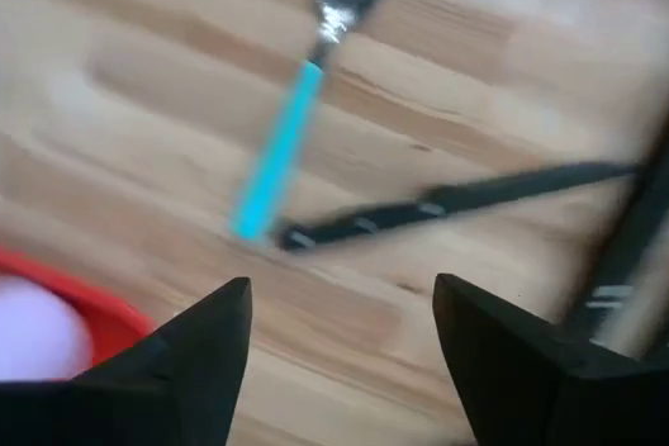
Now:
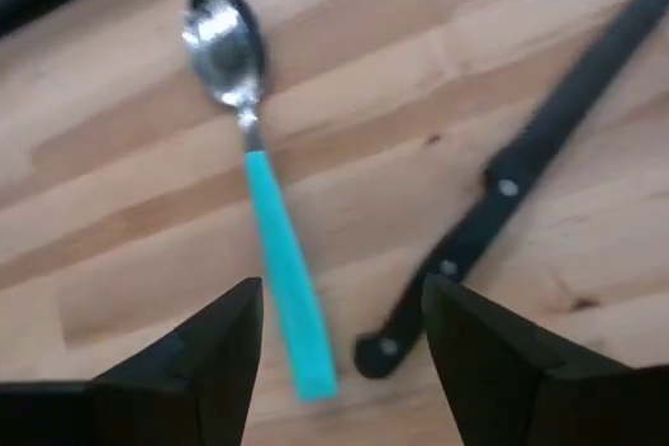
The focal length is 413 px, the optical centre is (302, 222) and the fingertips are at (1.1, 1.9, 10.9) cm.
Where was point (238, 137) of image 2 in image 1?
[311, 40]
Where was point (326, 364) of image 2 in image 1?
[259, 220]
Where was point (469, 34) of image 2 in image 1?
[494, 104]
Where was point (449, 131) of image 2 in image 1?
[434, 151]
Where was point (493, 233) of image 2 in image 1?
[403, 222]
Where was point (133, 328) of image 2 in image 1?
[147, 108]
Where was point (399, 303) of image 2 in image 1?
[328, 223]
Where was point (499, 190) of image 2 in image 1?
[421, 206]
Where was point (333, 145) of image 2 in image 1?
[364, 99]
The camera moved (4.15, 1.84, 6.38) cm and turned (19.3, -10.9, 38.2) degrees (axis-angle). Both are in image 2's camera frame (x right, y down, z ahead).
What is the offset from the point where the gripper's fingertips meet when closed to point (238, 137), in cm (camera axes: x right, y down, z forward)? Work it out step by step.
In image 1: (311, 40)
Lens distortion: small
Without the rotation = (311, 40) rotated by (-19.3, 10.9, -38.2) degrees = (318, 187)
Shift in x = 318 - 238 = 80 px
Pixels from centre = 318 - 302 = 16 px
Depth = (focal length * move right - pixels from centre * move ahead) / shift = (413 * 4.15 - 16 * 6.38) / 80 = (1713.95 - 102.08) / 80 = 1611.87 / 80 = 20.1 cm
Right of the camera = (x - centre x) * depth / focal length = (238 - 302) * 20.1 / 413 = -3.1 cm
Down from the camera = (y - centre y) * depth / focal length = (137 - 222) * 20.1 / 413 = -4.1 cm
Offset = (right, down, depth) - fingertips = (-3.1, -4.1, 20.1) - (1.1, 1.9, 10.9) = (-4.2, -6.0, 9.2) cm
Between the fingers? no
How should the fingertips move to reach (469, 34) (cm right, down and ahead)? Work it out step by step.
In image 1: (494, 104)
Lens distortion: small
Without the rotation = (494, 104) rotated by (-19.3, 10.9, -38.2) degrees = (497, 115)
Shift in y = 115 - 34 = 81 px
Pixels from centre = 115 - 222 = -107 px
Depth = (focal length * move down - pixels from centre * move ahead) / shift = (413 * 1.84 - (-107) * 6.38) / 81 = (759.92 - (-682.66)) / 81 = 1442.58 / 81 = 17.8 cm
Right of the camera = (x - centre x) * depth / focal length = (469 - 302) * 17.8 / 413 = 7.2 cm
Down from the camera = (y - centre y) * depth / focal length = (34 - 222) * 17.8 / 413 = -8.1 cm
Offset = (right, down, depth) - fingertips = (7.2, -8.1, 17.8) - (1.1, 1.9, 10.9) = (6.1, -10.0, 6.9) cm
Between the fingers? no
